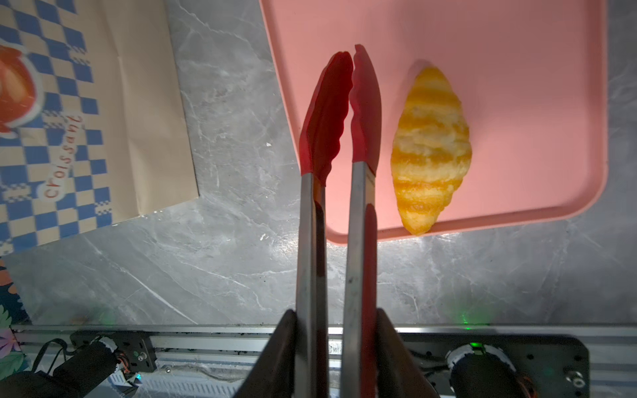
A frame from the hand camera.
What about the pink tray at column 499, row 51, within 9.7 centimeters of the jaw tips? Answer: No.
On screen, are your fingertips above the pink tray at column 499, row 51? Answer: No.
